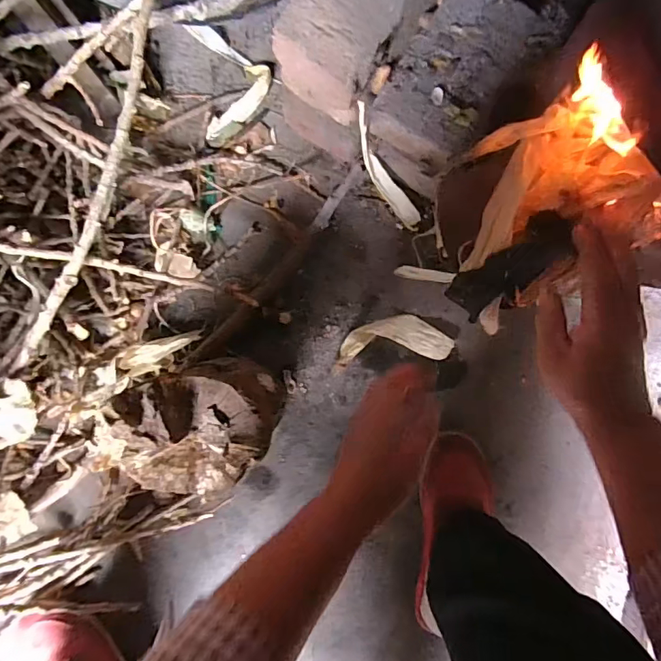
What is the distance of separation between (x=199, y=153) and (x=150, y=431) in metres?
0.43

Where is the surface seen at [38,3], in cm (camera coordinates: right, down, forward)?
(-33.1, -37.7, 58.1)

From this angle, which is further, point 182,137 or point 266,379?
point 182,137

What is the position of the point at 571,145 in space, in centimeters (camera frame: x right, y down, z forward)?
(23.4, -18.0, 43.7)

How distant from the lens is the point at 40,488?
639 millimetres

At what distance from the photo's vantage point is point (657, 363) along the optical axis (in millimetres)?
642

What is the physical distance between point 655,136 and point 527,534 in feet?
1.71

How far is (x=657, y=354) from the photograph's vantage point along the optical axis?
0.64 meters

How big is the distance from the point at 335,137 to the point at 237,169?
5.74 inches

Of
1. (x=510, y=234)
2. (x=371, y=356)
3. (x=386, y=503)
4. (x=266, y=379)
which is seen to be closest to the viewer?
(x=386, y=503)

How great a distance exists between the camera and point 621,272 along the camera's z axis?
326 millimetres

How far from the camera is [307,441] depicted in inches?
25.24

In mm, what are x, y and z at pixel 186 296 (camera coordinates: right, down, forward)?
(-190, -47, 674)

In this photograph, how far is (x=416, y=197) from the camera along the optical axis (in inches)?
25.21

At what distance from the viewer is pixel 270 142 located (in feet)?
2.26

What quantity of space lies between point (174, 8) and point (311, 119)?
0.630 ft

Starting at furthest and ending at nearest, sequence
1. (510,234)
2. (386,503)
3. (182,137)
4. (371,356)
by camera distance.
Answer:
(182,137) > (371,356) > (510,234) > (386,503)

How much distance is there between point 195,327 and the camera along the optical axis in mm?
670

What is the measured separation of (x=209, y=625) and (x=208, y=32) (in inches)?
28.97

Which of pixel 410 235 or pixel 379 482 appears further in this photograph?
pixel 410 235

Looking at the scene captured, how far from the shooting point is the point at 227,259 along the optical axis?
2.202ft

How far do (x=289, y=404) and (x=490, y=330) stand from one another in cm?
29.7

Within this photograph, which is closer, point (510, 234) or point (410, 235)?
point (510, 234)
